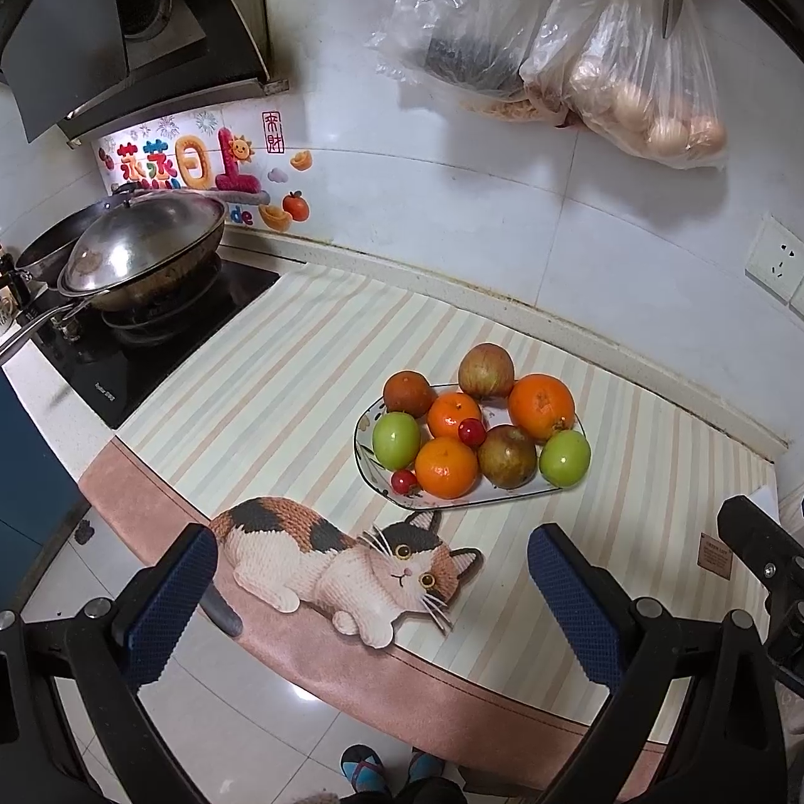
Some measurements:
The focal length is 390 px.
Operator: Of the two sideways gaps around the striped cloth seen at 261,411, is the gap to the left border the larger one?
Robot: No
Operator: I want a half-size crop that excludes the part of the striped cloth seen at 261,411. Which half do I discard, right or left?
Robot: Left
